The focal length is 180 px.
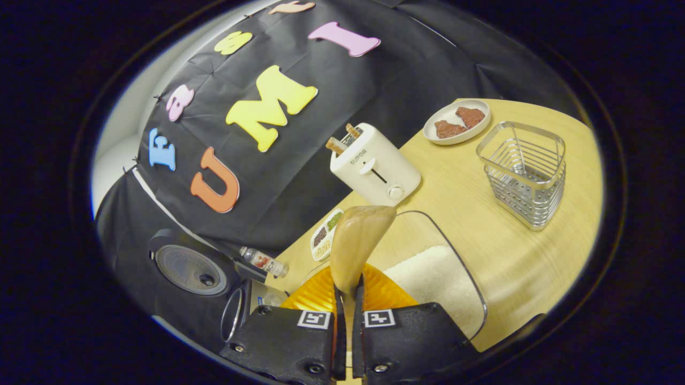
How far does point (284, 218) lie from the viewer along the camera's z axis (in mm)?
737

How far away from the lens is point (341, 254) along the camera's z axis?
0.097 m

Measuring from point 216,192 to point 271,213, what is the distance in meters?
0.318

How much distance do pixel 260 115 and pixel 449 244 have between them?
757 mm

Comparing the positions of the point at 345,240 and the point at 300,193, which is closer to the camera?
the point at 345,240

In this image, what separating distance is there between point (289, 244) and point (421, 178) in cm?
69.6

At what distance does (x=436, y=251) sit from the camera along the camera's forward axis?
0.209 meters

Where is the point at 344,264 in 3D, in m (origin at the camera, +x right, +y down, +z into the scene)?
(0.000, 0.048, 0.098)

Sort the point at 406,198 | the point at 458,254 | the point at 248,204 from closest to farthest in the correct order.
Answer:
the point at 458,254 < the point at 406,198 < the point at 248,204

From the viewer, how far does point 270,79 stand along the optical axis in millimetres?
496

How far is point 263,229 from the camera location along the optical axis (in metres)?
0.751

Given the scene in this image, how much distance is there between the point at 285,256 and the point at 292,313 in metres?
0.690

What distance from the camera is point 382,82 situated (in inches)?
19.36

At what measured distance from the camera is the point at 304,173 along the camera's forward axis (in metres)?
0.660

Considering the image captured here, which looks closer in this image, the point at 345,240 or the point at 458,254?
the point at 345,240

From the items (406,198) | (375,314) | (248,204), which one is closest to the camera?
(375,314)

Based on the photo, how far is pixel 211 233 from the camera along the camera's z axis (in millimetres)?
735

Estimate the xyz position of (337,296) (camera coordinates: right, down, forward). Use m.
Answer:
(-0.004, 0.069, 0.088)

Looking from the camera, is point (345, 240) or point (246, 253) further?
point (246, 253)

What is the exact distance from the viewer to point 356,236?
0.095m

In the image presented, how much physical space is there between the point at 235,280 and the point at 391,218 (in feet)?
1.295

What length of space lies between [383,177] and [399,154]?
0.059m

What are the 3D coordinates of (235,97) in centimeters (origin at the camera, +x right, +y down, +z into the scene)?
(-47.9, -49.7, 51.6)
